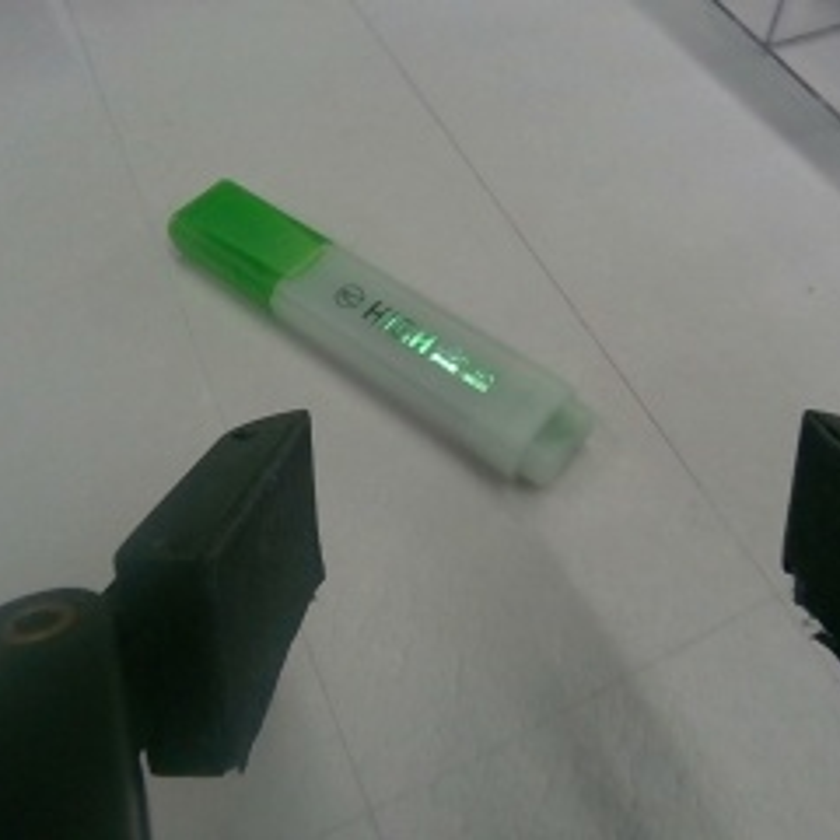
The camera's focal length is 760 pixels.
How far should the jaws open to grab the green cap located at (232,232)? It's about 2.2cm across.
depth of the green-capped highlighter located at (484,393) It's roughly 16.7cm from the lens.
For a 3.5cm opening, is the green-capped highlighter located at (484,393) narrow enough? yes
